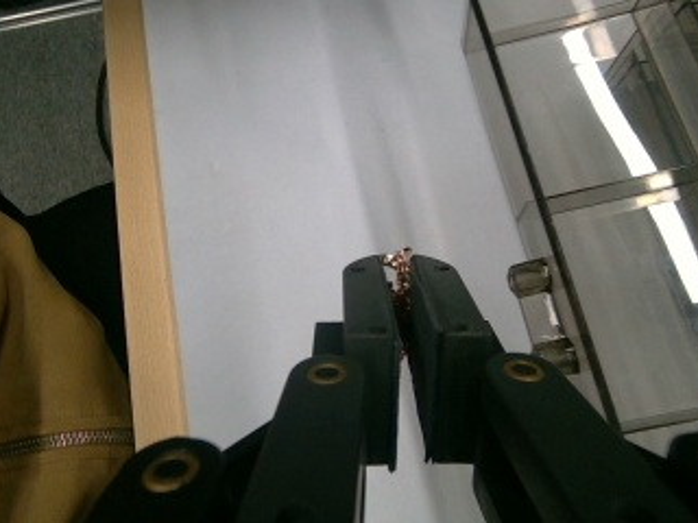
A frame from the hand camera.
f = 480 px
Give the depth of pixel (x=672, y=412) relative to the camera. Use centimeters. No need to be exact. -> From where the picture was taken, pixel (x=672, y=412) is about 20 centimeters away.
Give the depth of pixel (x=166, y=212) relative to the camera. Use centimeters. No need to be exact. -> From where the picture was taken, pixel (x=166, y=212) is about 24 centimeters away.
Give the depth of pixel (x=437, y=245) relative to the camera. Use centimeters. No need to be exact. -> From where the picture was taken, pixel (x=437, y=245) is about 23 centimeters away.
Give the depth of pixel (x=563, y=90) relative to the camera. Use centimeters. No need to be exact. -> From where the picture was taken, pixel (x=563, y=90) is about 25 centimeters away.
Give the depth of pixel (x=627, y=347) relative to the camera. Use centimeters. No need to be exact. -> From where the picture was taken, pixel (x=627, y=347) is about 21 centimeters away.
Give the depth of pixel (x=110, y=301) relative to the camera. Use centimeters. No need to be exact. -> From where the picture was taken, pixel (x=110, y=301) is about 31 centimeters away.
